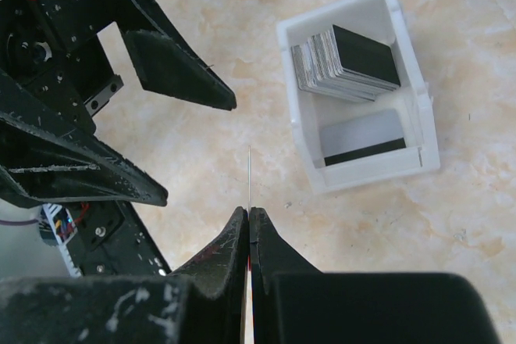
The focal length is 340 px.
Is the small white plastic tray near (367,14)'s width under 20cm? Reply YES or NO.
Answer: YES
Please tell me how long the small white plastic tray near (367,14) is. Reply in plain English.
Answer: It measures roughly 18.2cm.
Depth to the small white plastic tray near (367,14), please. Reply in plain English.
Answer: 34.3cm or so.
